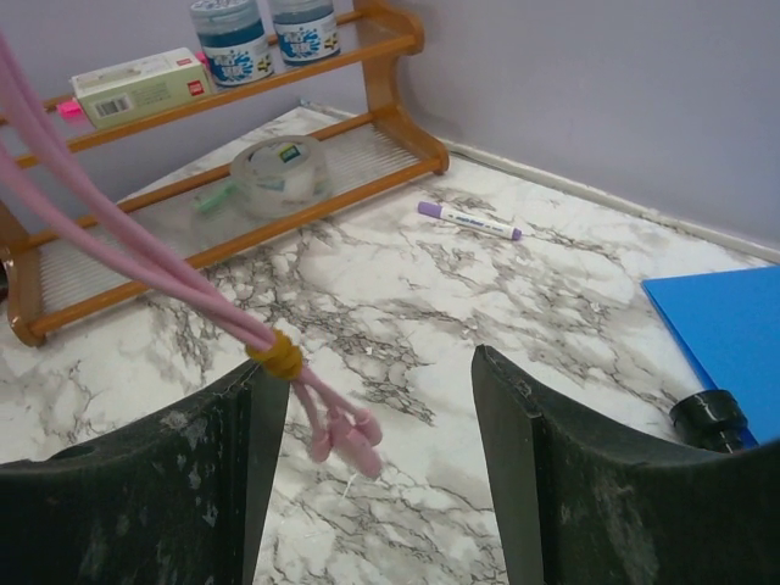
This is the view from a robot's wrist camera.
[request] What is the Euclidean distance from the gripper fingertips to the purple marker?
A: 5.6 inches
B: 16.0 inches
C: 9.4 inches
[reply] B
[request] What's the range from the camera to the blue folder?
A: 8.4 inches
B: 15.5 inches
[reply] B
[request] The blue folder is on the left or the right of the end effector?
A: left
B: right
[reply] B
